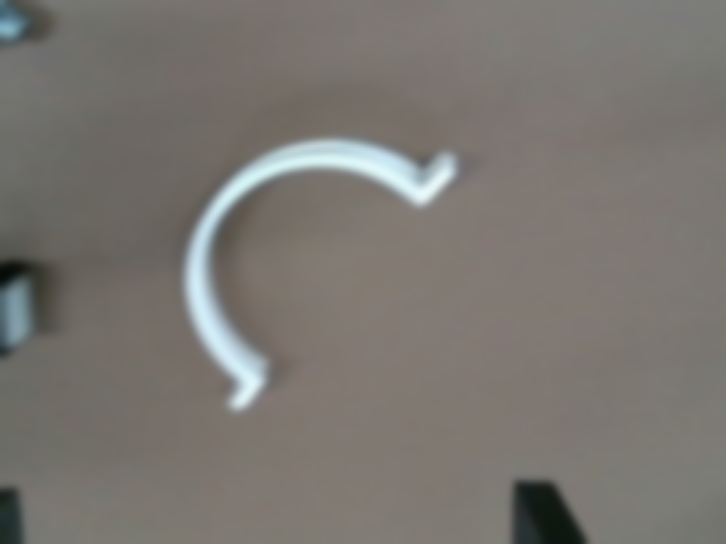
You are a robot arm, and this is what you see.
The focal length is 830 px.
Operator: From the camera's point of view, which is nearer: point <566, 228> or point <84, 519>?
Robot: point <566, 228>
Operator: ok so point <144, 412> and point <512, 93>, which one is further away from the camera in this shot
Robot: point <144, 412>
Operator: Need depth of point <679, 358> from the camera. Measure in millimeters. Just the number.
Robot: 520
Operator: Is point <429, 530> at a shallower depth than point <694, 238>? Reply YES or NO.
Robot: NO
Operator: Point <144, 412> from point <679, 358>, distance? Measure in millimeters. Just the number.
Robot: 334
